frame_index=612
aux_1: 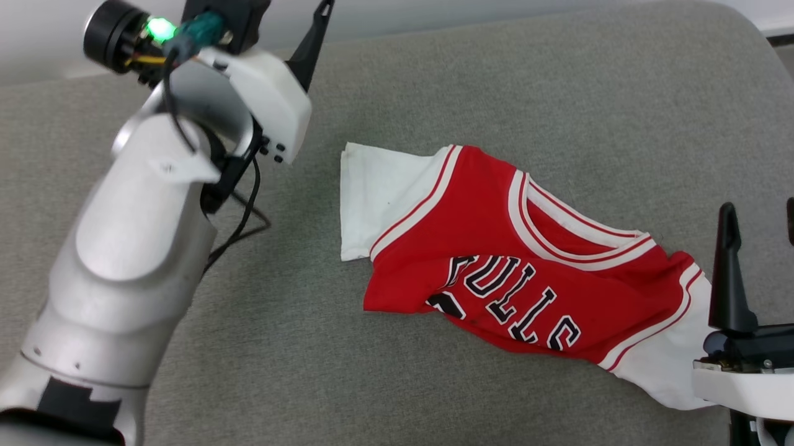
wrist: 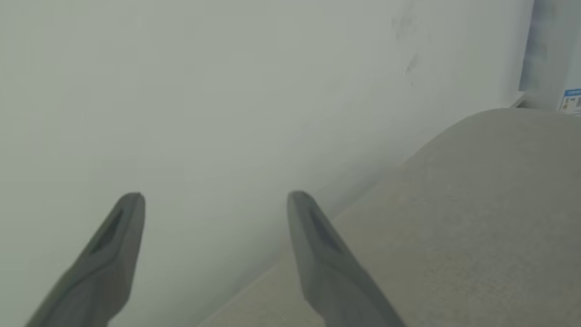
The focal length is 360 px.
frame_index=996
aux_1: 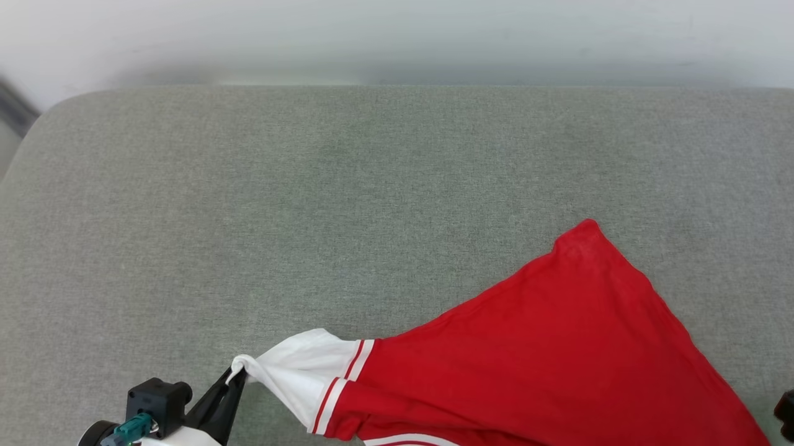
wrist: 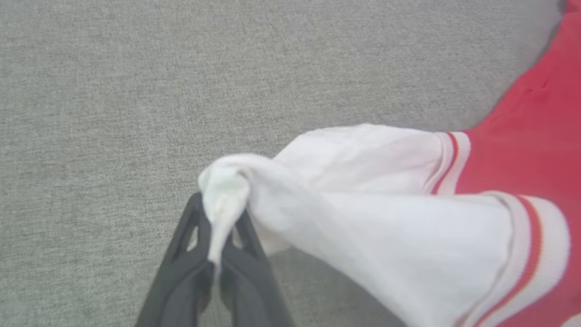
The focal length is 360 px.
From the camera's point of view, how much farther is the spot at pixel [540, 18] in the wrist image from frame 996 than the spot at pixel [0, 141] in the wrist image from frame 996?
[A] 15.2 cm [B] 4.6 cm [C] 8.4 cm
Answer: A
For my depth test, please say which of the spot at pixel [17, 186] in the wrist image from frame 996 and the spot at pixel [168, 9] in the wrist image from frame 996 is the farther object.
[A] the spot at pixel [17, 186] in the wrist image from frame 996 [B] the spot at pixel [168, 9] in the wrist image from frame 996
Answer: B
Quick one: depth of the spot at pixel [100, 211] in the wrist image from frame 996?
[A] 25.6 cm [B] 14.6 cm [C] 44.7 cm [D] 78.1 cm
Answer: B
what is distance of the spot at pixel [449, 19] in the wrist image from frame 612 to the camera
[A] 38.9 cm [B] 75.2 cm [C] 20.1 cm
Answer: B
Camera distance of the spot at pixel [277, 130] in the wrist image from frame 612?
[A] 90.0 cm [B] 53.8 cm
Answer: B
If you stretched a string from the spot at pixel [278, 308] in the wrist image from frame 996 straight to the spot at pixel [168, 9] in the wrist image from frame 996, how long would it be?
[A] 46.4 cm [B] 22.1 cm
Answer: B
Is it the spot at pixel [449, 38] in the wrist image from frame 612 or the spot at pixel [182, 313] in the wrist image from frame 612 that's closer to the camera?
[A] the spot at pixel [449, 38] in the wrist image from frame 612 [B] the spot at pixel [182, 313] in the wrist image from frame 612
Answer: B
